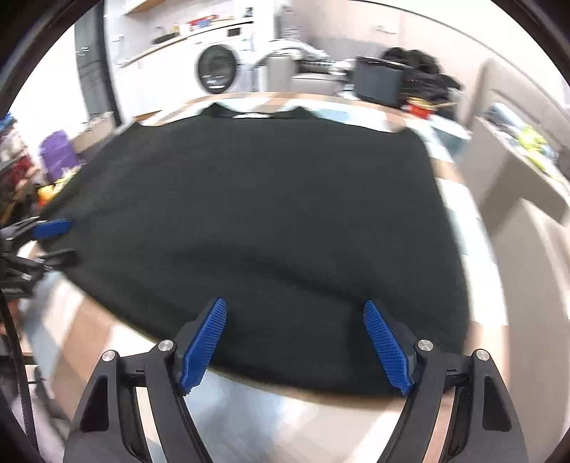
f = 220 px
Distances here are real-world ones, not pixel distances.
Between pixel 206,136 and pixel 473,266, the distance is 33.6 cm.
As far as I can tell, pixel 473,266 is 13.7 cm from the camera.
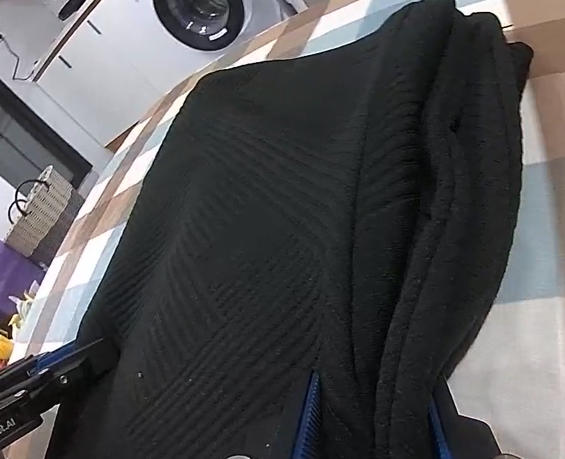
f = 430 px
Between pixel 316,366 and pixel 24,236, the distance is 162.2 cm.
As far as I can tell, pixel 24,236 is 141.0 cm from the camera.
